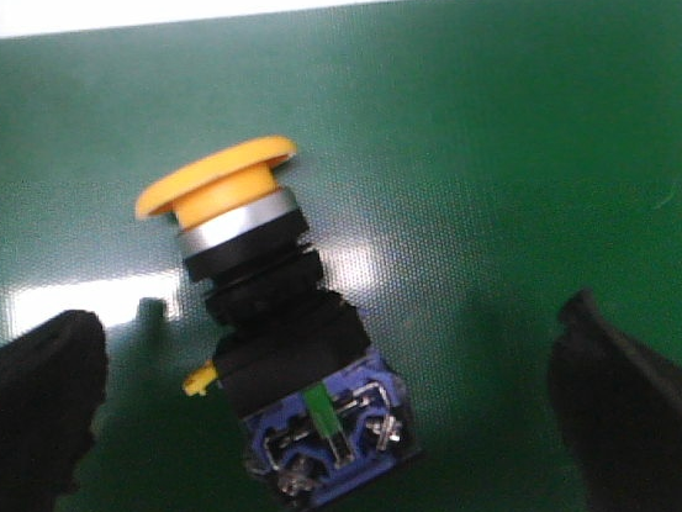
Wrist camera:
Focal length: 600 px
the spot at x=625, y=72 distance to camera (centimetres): 17.1
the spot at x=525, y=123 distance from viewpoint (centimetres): 16.8
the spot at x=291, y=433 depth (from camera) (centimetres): 13.0
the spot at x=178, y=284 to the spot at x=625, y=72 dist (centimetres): 13.8
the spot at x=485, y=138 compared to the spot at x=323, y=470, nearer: spot at x=323, y=470
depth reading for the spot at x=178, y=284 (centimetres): 15.6
